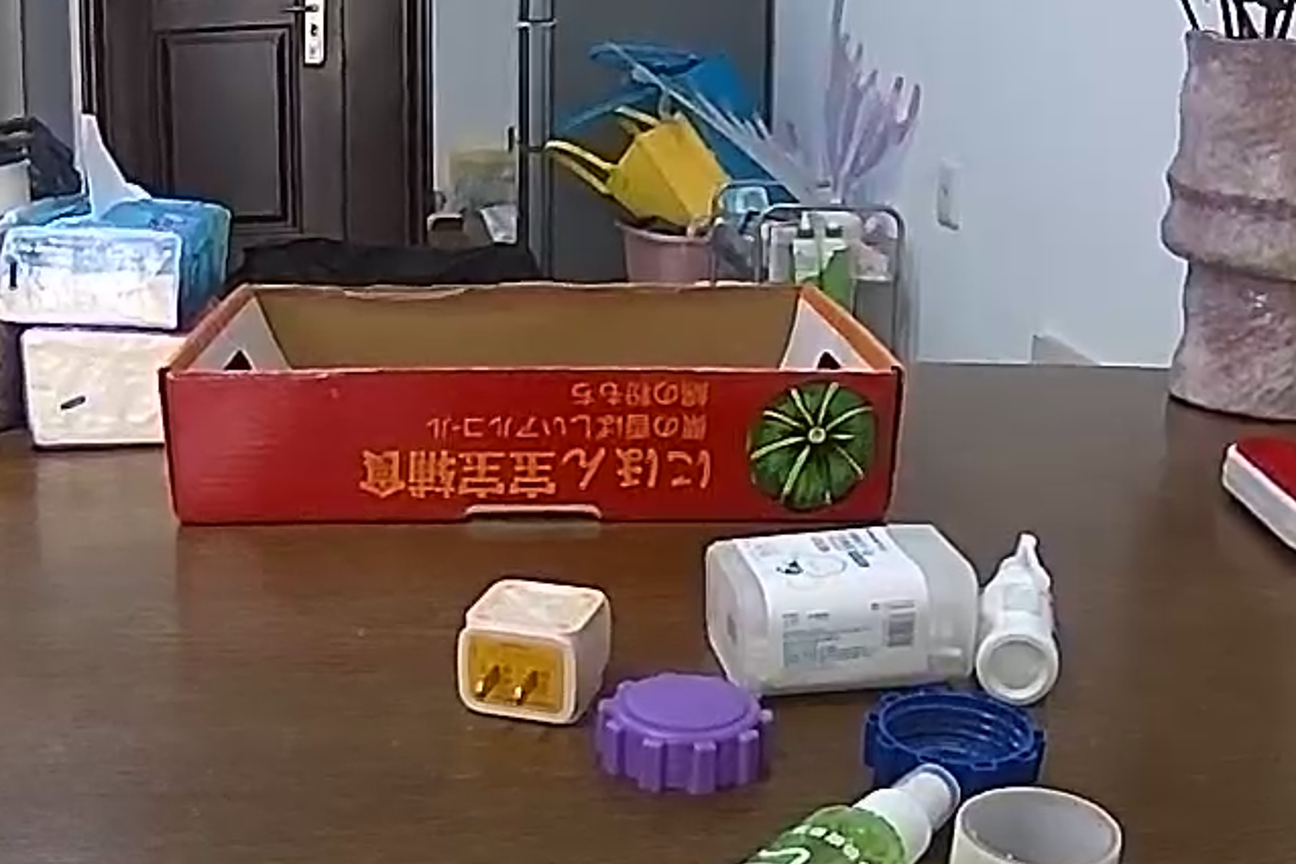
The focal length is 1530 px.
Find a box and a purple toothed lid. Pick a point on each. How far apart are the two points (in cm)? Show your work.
Box: at (751, 407), depth ≈ 66.3 cm
Purple toothed lid: at (682, 736), depth ≈ 45.0 cm
Difference across the image ≈ 13.2 cm
Depth difference = 66.3 − 45.0 = 21.3 cm
Distance = √(difference across the image² + depth difference²) = √(13.2² + 21.3²) = 25.1 cm
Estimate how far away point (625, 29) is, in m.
3.275
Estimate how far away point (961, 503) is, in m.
0.713
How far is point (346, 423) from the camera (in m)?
0.661
